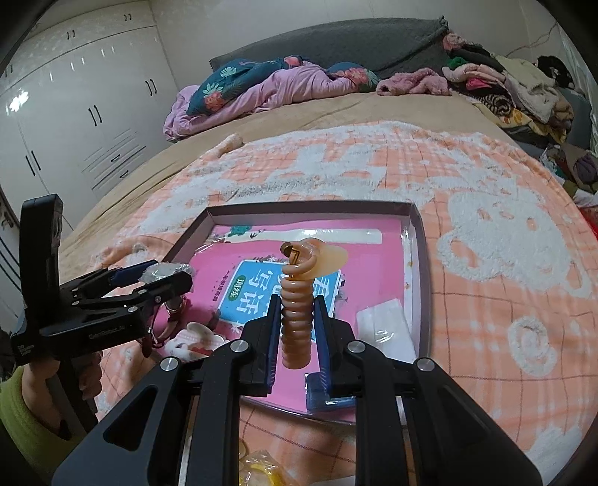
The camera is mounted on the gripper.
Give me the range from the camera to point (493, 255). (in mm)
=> 192
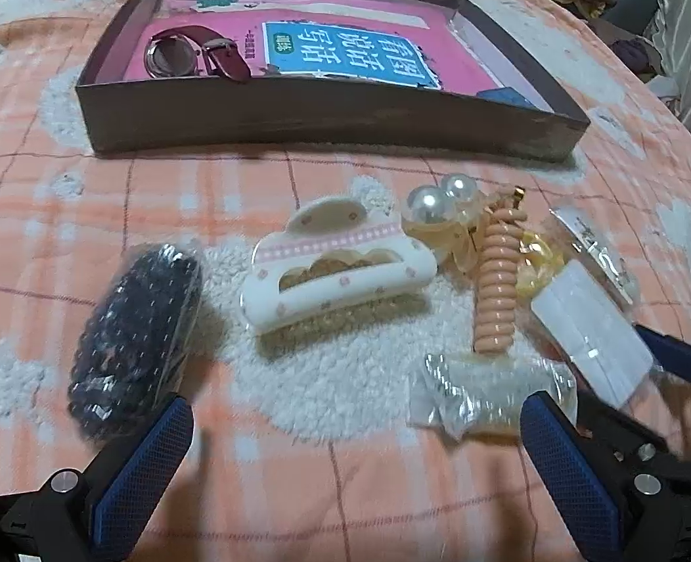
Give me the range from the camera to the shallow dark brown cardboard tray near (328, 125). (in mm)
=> 193
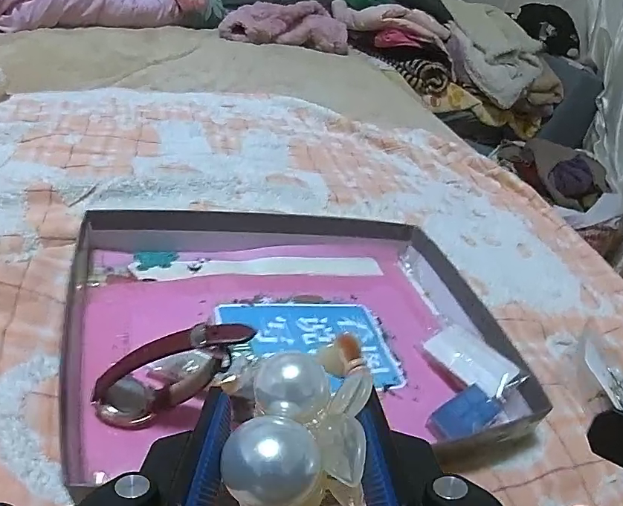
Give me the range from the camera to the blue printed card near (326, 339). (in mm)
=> 324
